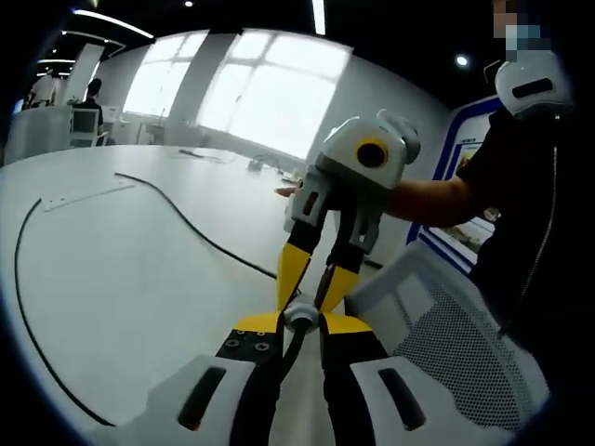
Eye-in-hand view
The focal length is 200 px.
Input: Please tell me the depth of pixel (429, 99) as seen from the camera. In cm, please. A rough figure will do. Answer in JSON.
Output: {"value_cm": 185}
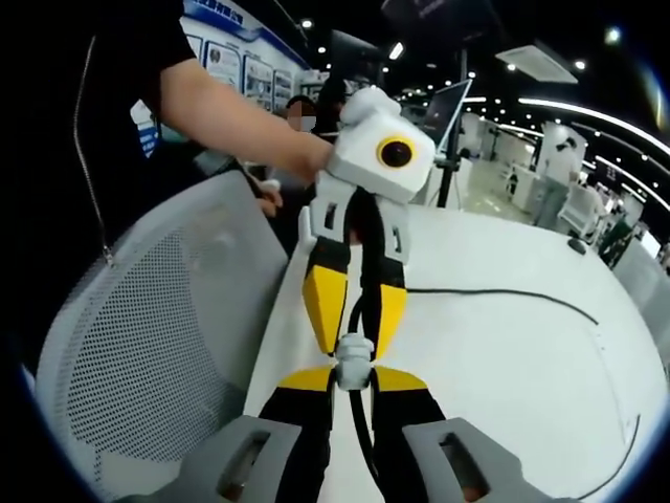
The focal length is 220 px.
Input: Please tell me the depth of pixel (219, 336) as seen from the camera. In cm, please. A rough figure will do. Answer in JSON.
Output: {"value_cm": 20}
